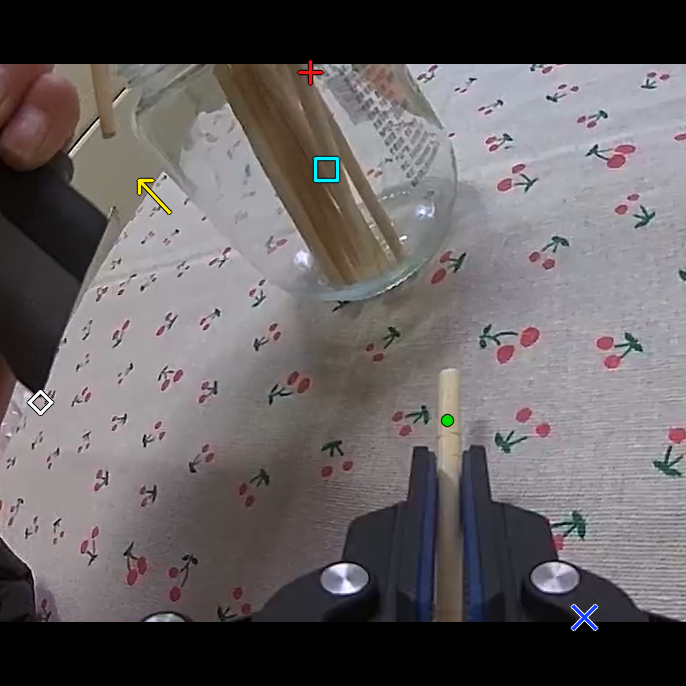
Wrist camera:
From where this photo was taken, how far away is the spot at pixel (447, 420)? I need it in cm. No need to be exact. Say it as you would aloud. fourteen centimetres
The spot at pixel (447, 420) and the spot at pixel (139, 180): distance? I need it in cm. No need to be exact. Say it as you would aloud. one hundred thirty-seven centimetres
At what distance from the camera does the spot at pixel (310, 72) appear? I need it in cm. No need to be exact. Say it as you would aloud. fifteen centimetres
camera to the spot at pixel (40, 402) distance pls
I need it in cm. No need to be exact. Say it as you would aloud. thirty-three centimetres
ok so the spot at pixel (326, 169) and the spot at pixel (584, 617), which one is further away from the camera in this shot the spot at pixel (326, 169)
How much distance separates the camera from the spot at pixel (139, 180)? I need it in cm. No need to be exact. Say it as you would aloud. one hundred thirty-three centimetres
